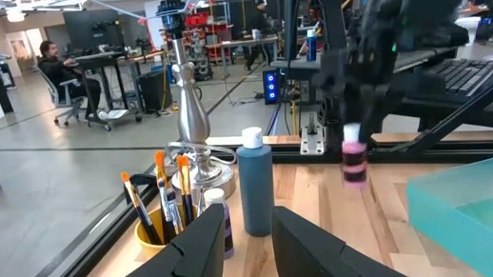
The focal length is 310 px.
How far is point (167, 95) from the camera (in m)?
4.674
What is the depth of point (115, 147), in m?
3.534
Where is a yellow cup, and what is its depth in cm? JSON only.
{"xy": [156, 219], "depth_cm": 36.5}
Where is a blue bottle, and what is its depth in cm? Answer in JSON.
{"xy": [253, 152], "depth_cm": 41.8}
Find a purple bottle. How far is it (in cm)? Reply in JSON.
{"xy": [213, 194], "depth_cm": 40.4}
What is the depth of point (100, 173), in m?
2.878
